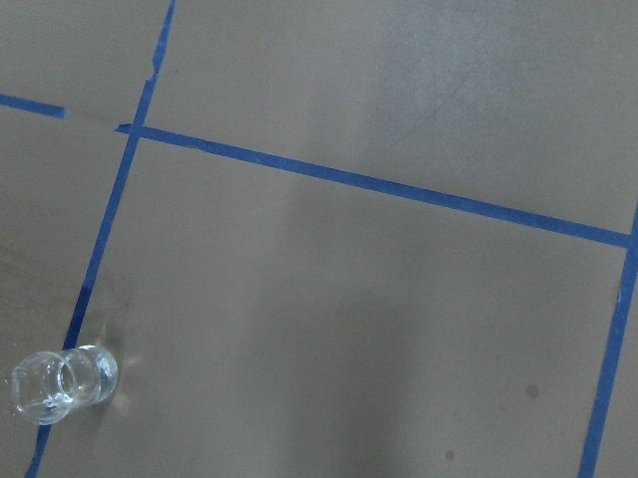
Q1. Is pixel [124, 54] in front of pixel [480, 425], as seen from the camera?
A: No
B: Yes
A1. A

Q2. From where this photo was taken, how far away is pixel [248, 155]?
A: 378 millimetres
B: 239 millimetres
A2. A

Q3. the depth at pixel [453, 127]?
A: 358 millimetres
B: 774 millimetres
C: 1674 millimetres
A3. A

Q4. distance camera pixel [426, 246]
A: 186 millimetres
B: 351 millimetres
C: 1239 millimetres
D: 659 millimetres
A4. B

